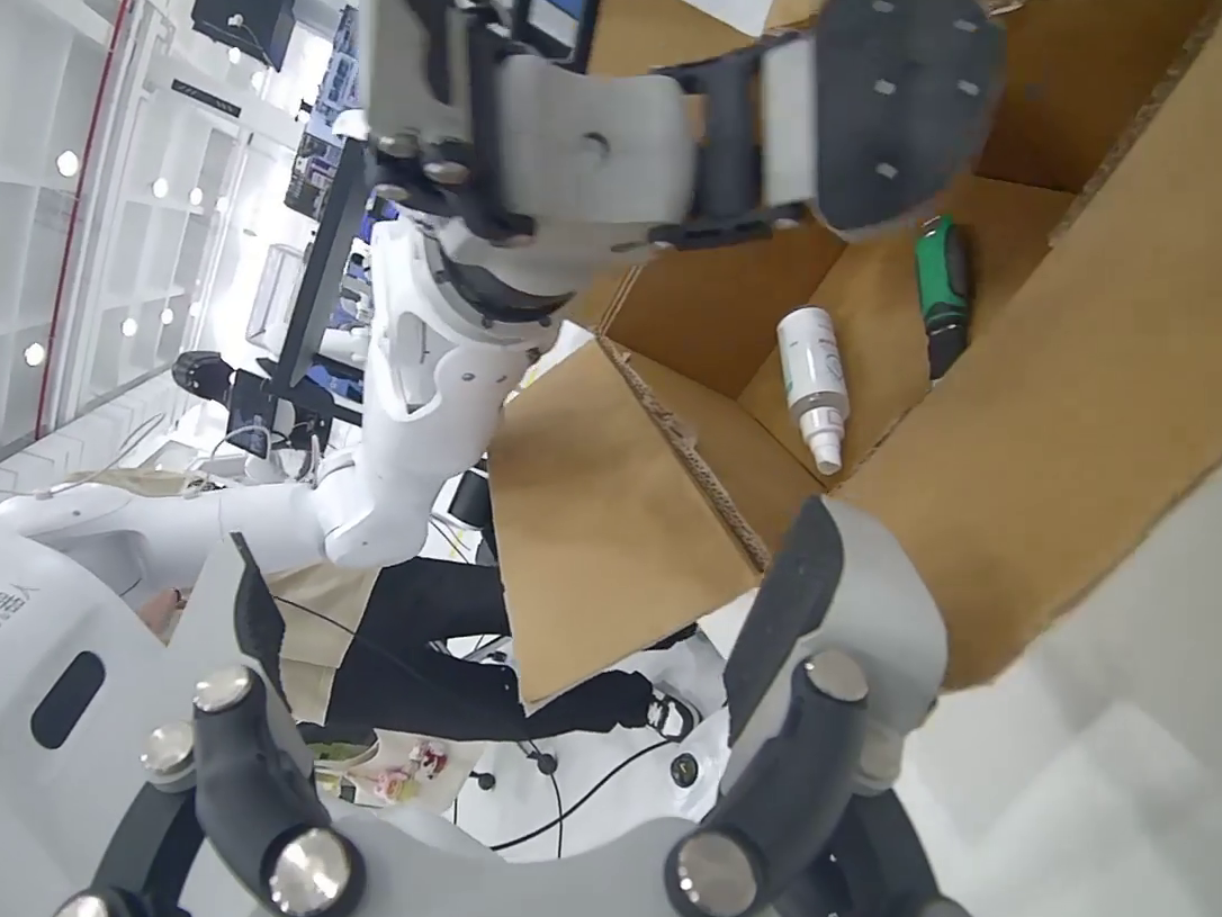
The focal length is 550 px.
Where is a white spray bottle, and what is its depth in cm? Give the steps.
Pixel: (812, 379)
Edge pixels: (787, 398), (846, 385)
Span in pixels = sqrt((846 - 787)^2 + (398 - 385)^2) = 60 px
Physical span ≈ 4.2 cm
Depth = focal length * physical span / span in pixels = 550 * 4.2 / 60 = 38.5 cm
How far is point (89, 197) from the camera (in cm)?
400.5
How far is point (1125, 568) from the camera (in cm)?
23.4
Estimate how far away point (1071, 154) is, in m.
0.257
